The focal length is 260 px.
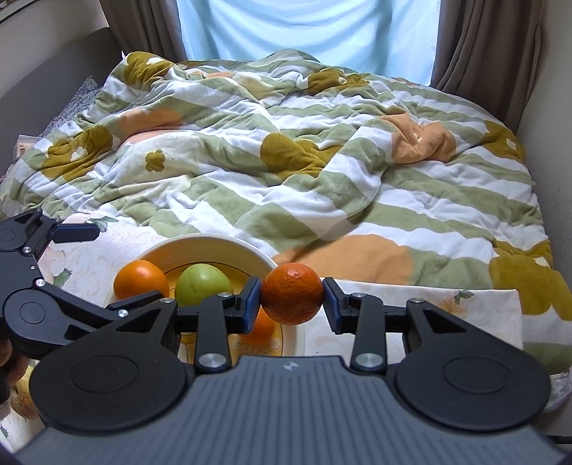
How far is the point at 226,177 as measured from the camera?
0.614 metres

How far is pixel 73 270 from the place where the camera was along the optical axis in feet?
0.888

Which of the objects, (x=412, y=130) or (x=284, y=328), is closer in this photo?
(x=284, y=328)

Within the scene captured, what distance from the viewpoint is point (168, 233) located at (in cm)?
49.4

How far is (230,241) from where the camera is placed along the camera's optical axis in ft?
0.809

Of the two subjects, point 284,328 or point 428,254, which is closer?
point 284,328

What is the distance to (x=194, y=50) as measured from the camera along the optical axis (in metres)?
1.232

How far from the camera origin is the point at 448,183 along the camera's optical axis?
1.864ft

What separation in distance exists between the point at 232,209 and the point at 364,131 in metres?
0.354

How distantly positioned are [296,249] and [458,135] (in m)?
0.577

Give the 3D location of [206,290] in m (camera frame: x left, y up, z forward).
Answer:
(0.067, -0.056, 0.201)

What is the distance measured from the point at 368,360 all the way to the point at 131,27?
1633 millimetres

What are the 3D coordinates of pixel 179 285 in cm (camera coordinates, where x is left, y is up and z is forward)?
(9.4, -5.6, 20.9)

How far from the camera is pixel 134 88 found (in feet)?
2.640

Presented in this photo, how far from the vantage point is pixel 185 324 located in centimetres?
8.6

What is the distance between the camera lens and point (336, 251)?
1.440 ft

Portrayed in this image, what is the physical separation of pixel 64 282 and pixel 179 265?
7.74 inches

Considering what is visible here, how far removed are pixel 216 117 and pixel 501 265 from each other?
800 millimetres

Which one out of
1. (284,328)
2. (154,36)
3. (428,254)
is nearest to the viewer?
(284,328)

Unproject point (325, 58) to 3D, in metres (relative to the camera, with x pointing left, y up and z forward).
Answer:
(-0.174, 0.786, 1.126)

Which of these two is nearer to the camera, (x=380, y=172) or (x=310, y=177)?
(x=310, y=177)

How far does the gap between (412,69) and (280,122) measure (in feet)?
2.668

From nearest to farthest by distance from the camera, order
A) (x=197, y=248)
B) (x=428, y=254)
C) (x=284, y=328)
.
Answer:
(x=284, y=328) < (x=197, y=248) < (x=428, y=254)
